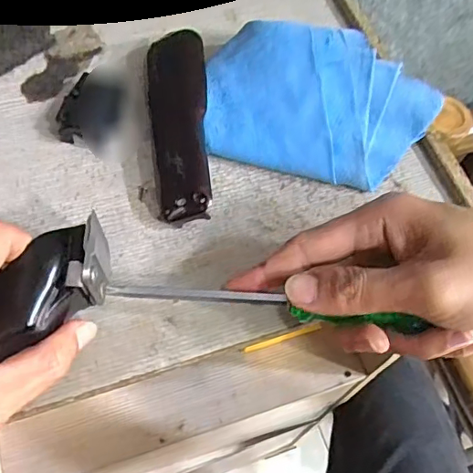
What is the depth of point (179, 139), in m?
0.336
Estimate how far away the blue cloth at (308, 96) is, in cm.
35.1
